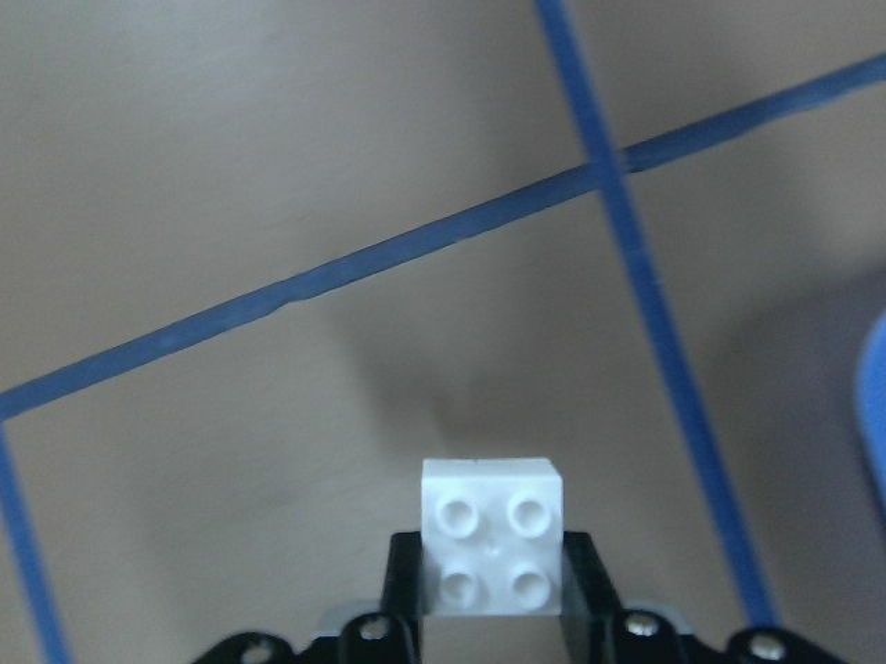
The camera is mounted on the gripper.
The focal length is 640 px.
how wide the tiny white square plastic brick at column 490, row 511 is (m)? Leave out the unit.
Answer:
0.032
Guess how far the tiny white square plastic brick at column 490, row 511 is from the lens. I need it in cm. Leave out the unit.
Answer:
15.0
